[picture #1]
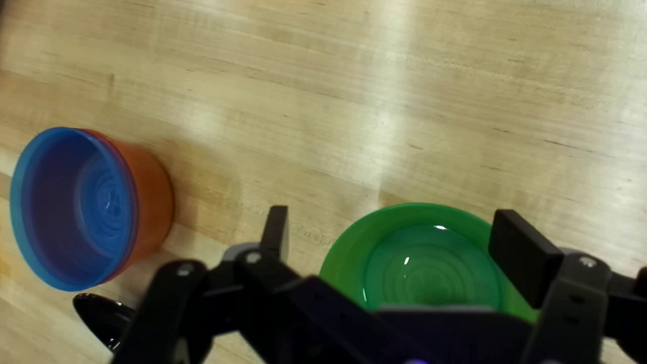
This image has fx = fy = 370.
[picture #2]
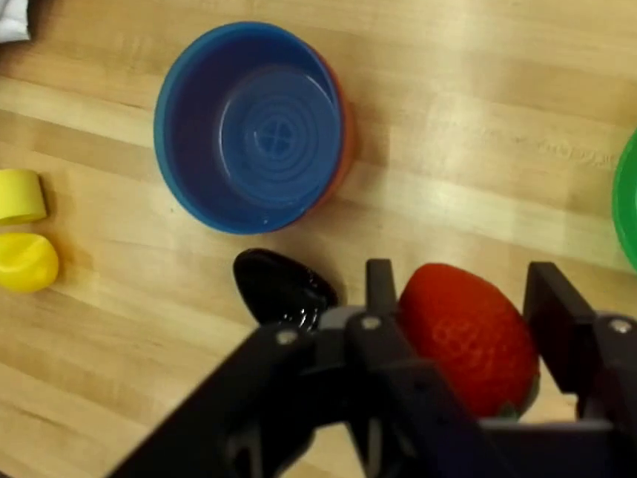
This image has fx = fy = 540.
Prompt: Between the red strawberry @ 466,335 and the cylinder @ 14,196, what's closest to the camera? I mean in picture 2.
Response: The red strawberry is the nearer one.

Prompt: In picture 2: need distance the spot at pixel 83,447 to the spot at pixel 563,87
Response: ~443 mm

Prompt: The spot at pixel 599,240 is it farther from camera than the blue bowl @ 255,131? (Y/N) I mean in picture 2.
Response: N.

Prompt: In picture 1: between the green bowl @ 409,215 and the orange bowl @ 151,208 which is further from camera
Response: The orange bowl, it's more distant.

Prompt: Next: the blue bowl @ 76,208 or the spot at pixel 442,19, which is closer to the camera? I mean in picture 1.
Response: That's the spot at pixel 442,19.

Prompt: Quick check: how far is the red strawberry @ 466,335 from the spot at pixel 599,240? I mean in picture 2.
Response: ~198 mm

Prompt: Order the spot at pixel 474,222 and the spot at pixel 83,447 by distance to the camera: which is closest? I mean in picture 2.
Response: The spot at pixel 474,222 is the nearer one.

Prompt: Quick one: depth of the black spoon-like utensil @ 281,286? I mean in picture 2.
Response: Somewhere near 346 mm.

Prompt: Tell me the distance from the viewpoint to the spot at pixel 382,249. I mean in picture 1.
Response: I'd say 244 mm.

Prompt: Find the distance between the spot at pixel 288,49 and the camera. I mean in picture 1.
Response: Depth: 268 mm.

